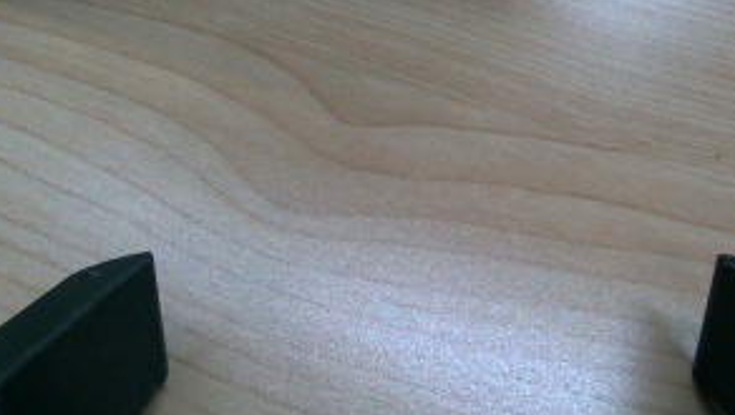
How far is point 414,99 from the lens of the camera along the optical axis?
164mm

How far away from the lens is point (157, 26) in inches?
7.16

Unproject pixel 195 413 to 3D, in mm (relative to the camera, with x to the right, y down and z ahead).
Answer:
(-39, 46, 121)

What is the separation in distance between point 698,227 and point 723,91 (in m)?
0.05

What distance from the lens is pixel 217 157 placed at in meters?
0.15

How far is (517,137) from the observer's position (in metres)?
0.16

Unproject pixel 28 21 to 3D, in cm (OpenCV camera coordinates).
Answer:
(-10.8, -5.9, 18.1)

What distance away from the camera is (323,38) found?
0.18 m

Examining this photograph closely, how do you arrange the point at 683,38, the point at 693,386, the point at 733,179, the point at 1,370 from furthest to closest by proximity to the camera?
the point at 683,38 > the point at 733,179 > the point at 693,386 > the point at 1,370

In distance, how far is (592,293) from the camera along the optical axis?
134mm

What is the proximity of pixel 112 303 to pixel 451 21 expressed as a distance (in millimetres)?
144

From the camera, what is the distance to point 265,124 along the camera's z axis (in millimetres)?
158

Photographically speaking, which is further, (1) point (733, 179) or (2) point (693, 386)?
(1) point (733, 179)

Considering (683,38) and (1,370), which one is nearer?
(1,370)

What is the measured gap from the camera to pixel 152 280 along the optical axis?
0.294ft

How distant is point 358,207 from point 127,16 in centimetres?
10.6

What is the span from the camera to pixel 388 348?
0.13 metres

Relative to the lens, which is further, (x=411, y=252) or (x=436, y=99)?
(x=436, y=99)

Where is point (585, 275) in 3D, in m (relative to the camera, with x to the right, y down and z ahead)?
(0.055, 0.017, 0.137)

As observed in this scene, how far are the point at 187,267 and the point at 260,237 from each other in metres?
0.02

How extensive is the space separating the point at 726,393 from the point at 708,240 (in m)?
0.07

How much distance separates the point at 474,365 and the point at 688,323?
5.4 cm

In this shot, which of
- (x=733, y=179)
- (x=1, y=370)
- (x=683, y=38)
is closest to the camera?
(x=1, y=370)
